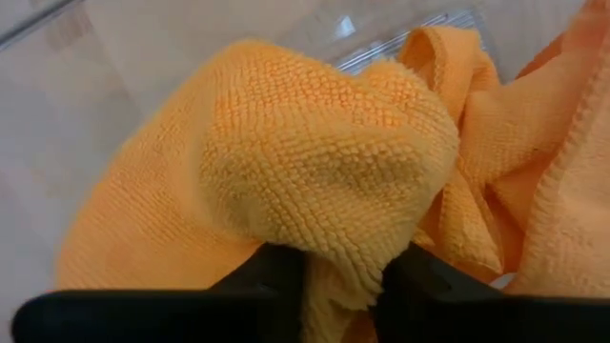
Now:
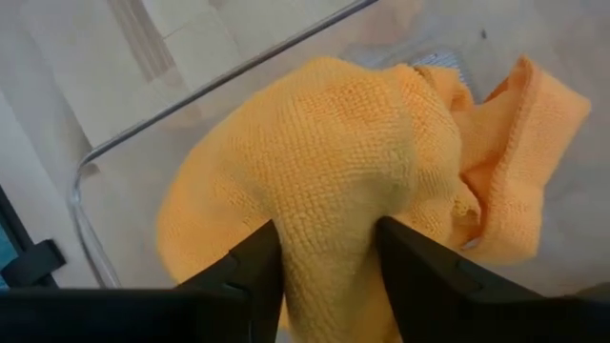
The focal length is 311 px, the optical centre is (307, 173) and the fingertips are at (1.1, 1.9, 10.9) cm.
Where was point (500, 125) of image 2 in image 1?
[549, 109]
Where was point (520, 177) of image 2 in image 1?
[584, 191]
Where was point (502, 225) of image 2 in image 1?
[550, 266]
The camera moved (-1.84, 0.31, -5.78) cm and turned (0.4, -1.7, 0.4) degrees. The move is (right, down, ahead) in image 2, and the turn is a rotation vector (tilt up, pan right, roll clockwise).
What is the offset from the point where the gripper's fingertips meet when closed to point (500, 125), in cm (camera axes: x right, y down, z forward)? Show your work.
In image 1: (549, 109)
Lens distortion: small
Corrected for the turn = (549, 109) rotated by (-0.4, 1.7, -0.4) degrees = (563, 108)
Shift in x = 563 - 500 = 63 px
Pixels from centre = 563 - 307 = 256 px
Depth = (focal length · move right - pixels from centre · move ahead) / shift = (311 · (-1.84) - 256 · (-5.78)) / 63 = (-572.24 - (-1479.68)) / 63 = 907.44 / 63 = 14.4 cm
Right of the camera = (x - centre x) · depth / focal length = (500 - 307) · 14.4 / 311 = 8.9 cm
Down from the camera = (y - centre y) · depth / focal length = (125 - 173) · 14.4 / 311 = -2.2 cm
Offset = (right, down, depth) - fingertips = (8.9, -2.2, 14.4) - (1.1, 1.9, 10.9) = (7.8, -4.1, 3.5) cm
If I closed now, would that point be between the fingertips? no
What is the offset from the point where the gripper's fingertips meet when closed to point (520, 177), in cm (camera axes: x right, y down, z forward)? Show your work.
In image 1: (584, 191)
Lens distortion: small
Corrected for the turn = (584, 191) rotated by (-0.4, 1.7, -0.4) degrees = (601, 192)
Shift in x = 601 - 520 = 81 px
Pixels from centre = 601 - 307 = 294 px
Depth = (focal length · move right - pixels from centre · move ahead) / shift = (311 · (-1.84) - 294 · (-5.78)) / 81 = (-572.24 - (-1699.32)) / 81 = 1127.08 / 81 = 13.9 cm
Right of the camera = (x - centre x) · depth / focal length = (520 - 307) · 13.9 / 311 = 9.5 cm
Down from the camera = (y - centre y) · depth / focal length = (177 - 173) · 13.9 / 311 = 0.2 cm
Offset = (right, down, depth) - fingertips = (9.5, 0.2, 13.9) - (1.1, 1.9, 10.9) = (8.4, -1.7, 3.0) cm
If I closed now, would that point be between the fingertips? no
